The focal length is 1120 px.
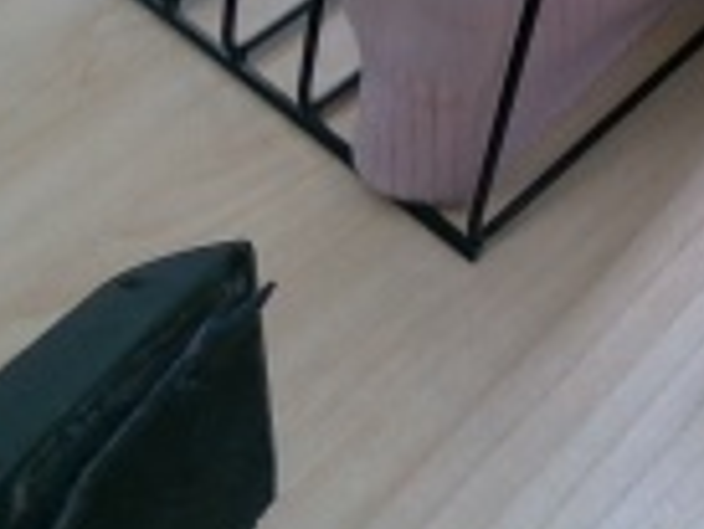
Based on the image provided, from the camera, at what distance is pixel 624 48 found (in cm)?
28.8

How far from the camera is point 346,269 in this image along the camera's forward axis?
279 mm

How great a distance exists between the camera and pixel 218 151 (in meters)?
0.307

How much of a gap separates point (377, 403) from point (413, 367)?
0.012 metres

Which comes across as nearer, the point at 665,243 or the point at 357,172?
the point at 665,243

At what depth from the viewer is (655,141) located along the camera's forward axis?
0.918 feet

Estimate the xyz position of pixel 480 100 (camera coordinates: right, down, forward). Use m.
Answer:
(0.028, -0.036, 0.245)

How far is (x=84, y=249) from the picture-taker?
0.298 metres

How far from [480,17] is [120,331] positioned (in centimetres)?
15.7

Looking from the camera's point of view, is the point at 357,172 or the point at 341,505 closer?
the point at 341,505

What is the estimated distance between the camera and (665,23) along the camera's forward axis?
0.992 feet

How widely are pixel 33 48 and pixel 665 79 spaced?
0.178 meters

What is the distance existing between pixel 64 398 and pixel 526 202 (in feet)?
0.694

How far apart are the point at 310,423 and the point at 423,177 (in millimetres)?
63

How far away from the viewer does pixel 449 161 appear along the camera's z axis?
262mm

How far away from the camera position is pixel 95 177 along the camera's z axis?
1.017ft

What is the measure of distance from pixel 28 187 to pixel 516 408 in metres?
0.144

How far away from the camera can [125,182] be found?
12.10 inches

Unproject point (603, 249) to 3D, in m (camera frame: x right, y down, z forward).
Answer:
(0.061, -0.004, 0.267)

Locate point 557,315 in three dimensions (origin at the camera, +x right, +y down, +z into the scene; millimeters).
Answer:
(48, 12, 260)
